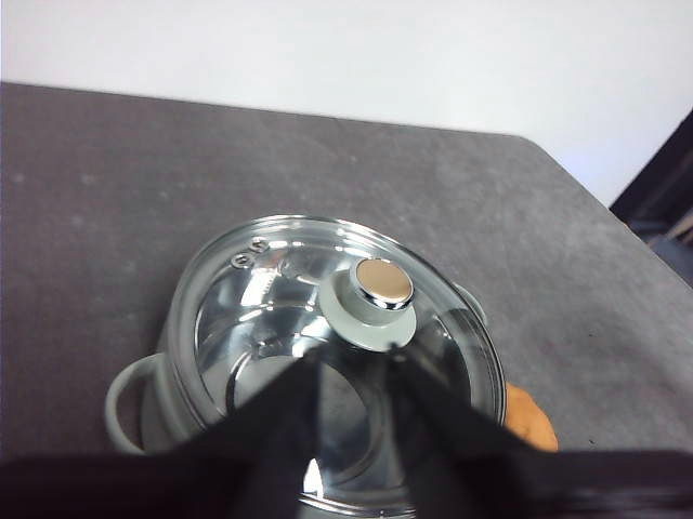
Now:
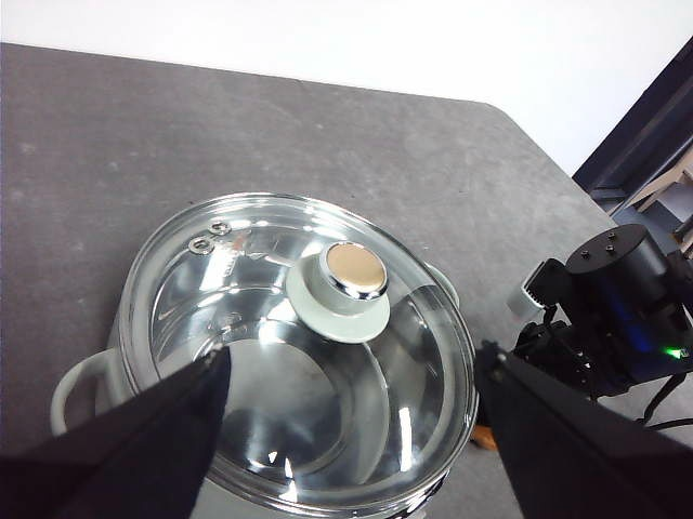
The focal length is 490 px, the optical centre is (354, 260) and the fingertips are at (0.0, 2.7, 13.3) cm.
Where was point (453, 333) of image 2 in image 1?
[479, 348]
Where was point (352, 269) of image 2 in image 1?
[380, 282]
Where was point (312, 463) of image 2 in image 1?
[348, 470]
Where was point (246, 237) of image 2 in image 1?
[282, 256]
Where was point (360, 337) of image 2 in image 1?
[387, 347]
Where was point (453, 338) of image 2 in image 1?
[479, 353]
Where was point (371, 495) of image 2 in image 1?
[398, 498]
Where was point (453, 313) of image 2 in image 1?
[479, 329]
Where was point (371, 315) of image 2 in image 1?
[398, 325]
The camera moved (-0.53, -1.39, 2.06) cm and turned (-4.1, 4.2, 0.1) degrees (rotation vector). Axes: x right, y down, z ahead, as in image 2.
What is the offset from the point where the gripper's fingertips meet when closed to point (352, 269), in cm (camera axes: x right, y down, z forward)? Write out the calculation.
Same point in image 1: (380, 282)
Lens distortion: small
Corrected for the turn = (380, 282) rotated by (4.1, -4.2, -0.1) degrees = (344, 247)
Parallax in y = 247 - 269 = -22 px
Pixels from centre = 247 - 260 = -13 px
Depth = (focal length × move down - pixels from centre × move ahead) / parallax = (490 × (-1.39) - (-13) × 2.06) / (-22) = (-681.1 - (-26.78)) / (-22) = -654.32 / (-22) = 29.7 cm
Right of the camera = (x - centre x) × depth / focal length = (352 - 354) × 29.7 / 490 = -0.1 cm
Down from the camera = (y - centre y) × depth / focal length = (269 - 260) × 29.7 / 490 = 0.5 cm
From the fingertips = (right, down, depth) - fingertips = (-0.1, 0.5, 29.7) - (0.0, 2.7, 13.3) = (-0.1, -2.2, 16.4) cm
If I closed now, would that point be between the fingertips? no
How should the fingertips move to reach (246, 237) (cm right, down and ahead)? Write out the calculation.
Same point in image 1: (282, 256)
Lens distortion: small
Corrected for the turn = (282, 256) rotated by (4.1, -4.2, -0.1) degrees = (244, 221)
Parallax in y = 221 - 237 = -16 px
Pixels from centre = 221 - 260 = -39 px
Depth = (focal length × move down - pixels from centre × move ahead) / parallax = (490 × (-1.39) - (-39) × 2.06) / (-16) = (-681.1 - (-80.34)) / (-16) = -600.76 / (-16) = 37.5 cm
Right of the camera = (x - centre x) × depth / focal length = (246 - 354) × 37.5 / 490 = -8.3 cm
Down from the camera = (y - centre y) × depth / focal length = (237 - 260) × 37.5 / 490 = -1.8 cm
From the fingertips = (right, down, depth) - fingertips = (-8.3, -1.8, 37.5) - (0.0, 2.7, 13.3) = (-8.3, -4.5, 24.2) cm
If I closed now, would that point be between the fingertips? no
